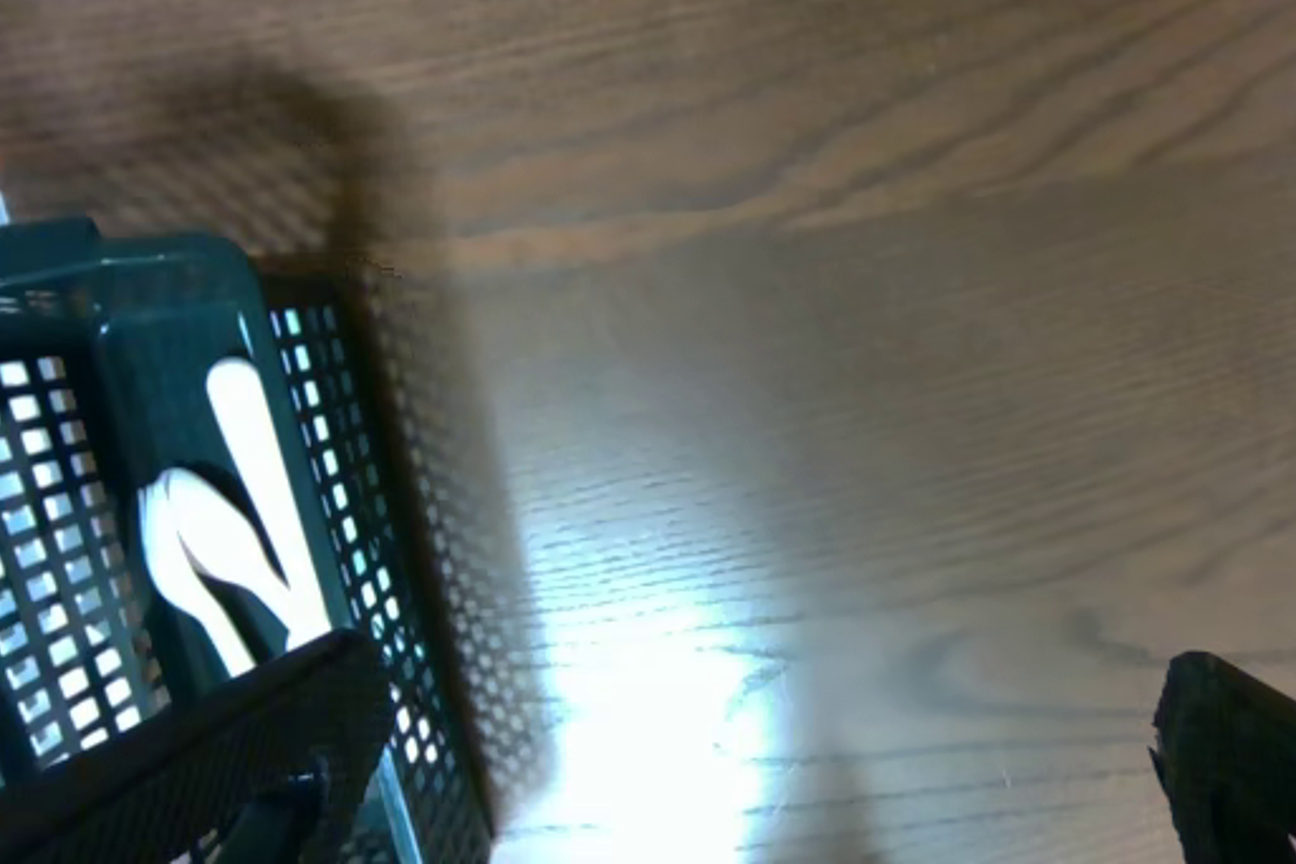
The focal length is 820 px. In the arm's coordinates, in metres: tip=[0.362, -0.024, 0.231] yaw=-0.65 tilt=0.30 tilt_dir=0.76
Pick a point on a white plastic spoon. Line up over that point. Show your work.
White plastic spoon: at (236, 395)
Where the gripper would land: (739, 414)
Offset right in the image ≈ -0.196 m
Offset up in the image ≈ 0.010 m
Image right, in the arm's axes = (cos(yaw), sin(yaw)) = (cos(-0.65), sin(-0.65)) = (0.796, -0.605)
Image up, in the arm's axes = (-sin(yaw), cos(yaw)) = (0.605, 0.796)
Move = offset right · image right + offset up · image up = -0.196 · (0.796, -0.605) + 0.010 · (0.605, 0.796) = (-0.150, 0.127) m
Target = tip + move = (0.362, -0.024) + (-0.150, 0.127) = (0.212, 0.103) m
Length of the move = √((-0.150)² + 0.127²) = 0.197 m
Lined up already (within 0.02 m)? 0.197 ≥ 0.02, so no
